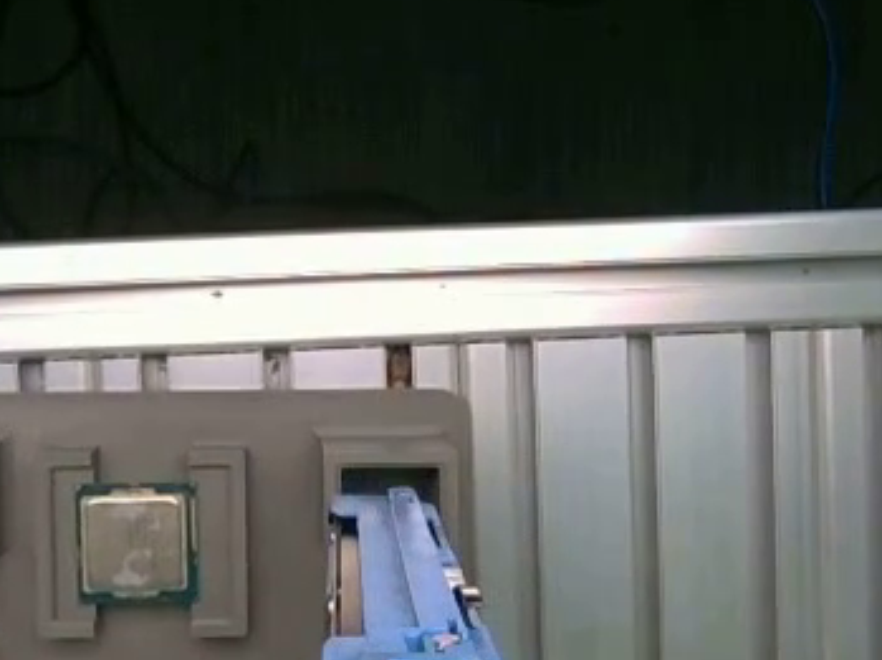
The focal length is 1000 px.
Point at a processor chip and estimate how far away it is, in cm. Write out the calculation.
Position in the image: (135, 532)
Opposite edges: (79, 543), (193, 543)
Size in the image = 193 − 79 = 114 px
Physical size ≈ 3.5 cm
Depth = focal length × physical size / size in the image = 1000 × 3.5 / 114 = 30.7 cm
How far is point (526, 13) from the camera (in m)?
1.163
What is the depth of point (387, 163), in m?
1.161
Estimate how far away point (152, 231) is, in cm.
115.7
